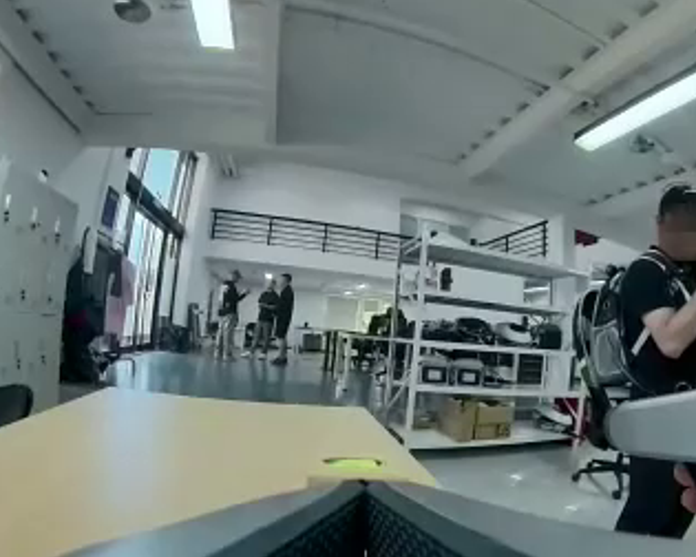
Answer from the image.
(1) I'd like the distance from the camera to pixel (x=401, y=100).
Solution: 91.5 in
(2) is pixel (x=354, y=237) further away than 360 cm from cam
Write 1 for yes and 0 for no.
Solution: 1
